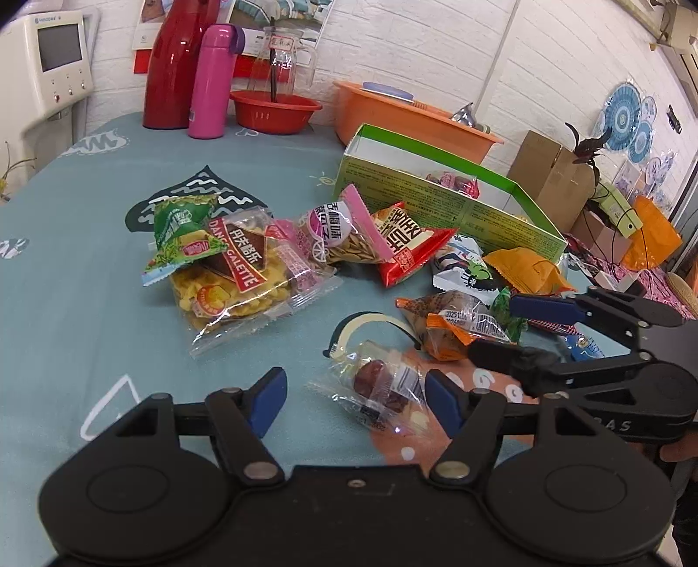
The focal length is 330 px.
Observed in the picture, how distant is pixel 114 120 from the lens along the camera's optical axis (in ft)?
1.482

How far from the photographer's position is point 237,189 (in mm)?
328

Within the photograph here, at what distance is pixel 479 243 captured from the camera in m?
0.334

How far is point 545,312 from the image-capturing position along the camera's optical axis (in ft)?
0.676

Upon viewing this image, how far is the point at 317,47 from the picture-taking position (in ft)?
1.738

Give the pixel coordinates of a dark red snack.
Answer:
(384, 388)

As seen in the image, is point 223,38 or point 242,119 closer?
point 223,38

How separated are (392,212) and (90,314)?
25.4 cm

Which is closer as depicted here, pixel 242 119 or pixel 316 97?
pixel 242 119

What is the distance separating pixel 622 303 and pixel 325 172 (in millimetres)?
385

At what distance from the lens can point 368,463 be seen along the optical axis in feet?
0.504

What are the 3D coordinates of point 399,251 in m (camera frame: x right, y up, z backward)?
(0.033, 0.038, -0.255)

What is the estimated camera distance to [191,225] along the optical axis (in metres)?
0.166

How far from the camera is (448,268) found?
0.880ft

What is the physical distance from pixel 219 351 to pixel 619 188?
5.186 ft

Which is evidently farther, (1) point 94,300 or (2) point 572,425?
(1) point 94,300

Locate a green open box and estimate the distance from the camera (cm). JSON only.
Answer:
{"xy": [441, 205], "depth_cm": 31.3}

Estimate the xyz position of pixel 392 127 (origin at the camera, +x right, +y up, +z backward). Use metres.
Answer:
(0.056, 0.277, -0.472)

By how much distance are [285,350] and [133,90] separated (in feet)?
2.287
